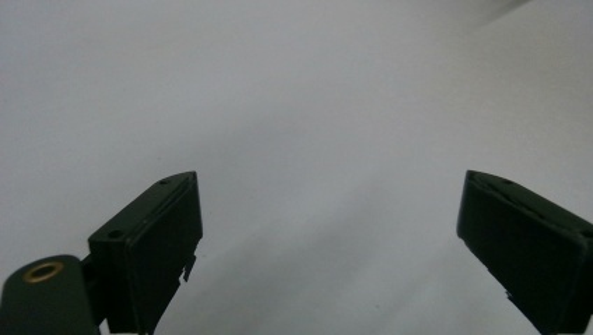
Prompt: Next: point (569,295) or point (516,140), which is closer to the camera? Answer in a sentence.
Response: Of the two, point (569,295) and point (516,140), the one nearest the camera is point (569,295).

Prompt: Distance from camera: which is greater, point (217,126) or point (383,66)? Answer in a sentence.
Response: Of point (217,126) and point (383,66), the camera is farther from point (383,66).

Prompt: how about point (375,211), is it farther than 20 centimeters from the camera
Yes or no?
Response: No.

